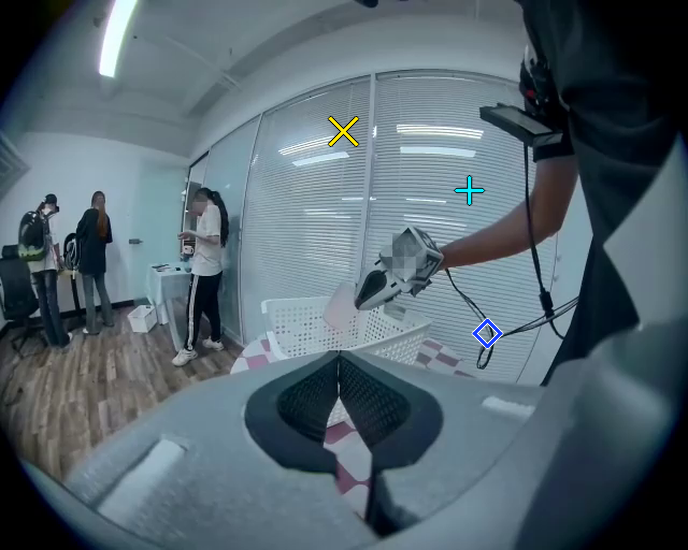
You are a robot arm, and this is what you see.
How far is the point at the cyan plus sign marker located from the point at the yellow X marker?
0.865 meters or so.

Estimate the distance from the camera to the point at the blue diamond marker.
About 0.671 meters from the camera.

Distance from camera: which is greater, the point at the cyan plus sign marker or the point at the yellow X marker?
Probably the point at the yellow X marker.

